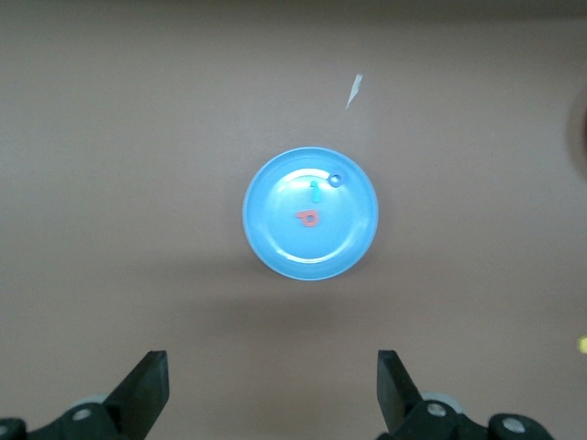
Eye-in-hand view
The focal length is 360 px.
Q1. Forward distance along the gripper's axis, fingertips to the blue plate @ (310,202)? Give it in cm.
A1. It's 38.4 centimeters.

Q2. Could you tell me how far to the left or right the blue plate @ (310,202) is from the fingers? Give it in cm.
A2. That's 3.1 centimeters right.

